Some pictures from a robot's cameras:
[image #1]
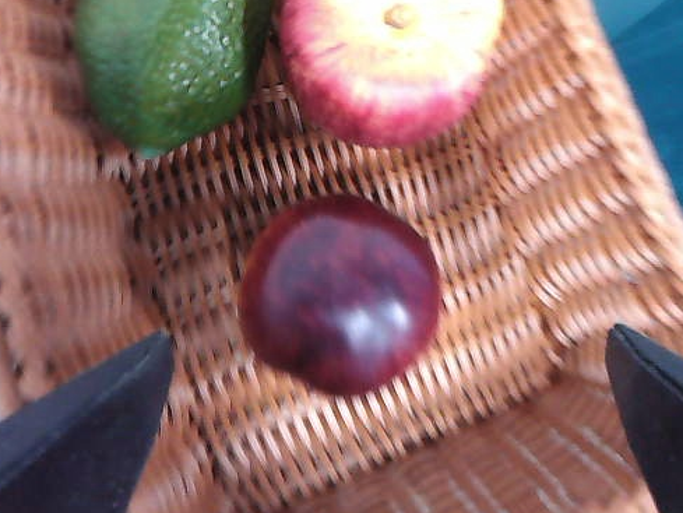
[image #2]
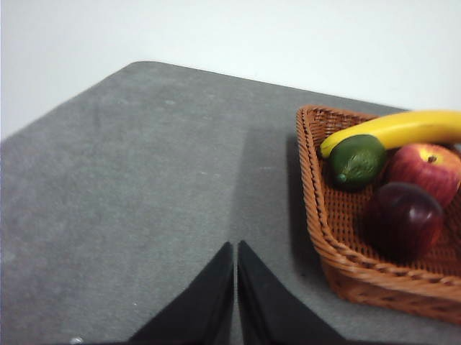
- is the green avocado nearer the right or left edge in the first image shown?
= left
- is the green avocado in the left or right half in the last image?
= right
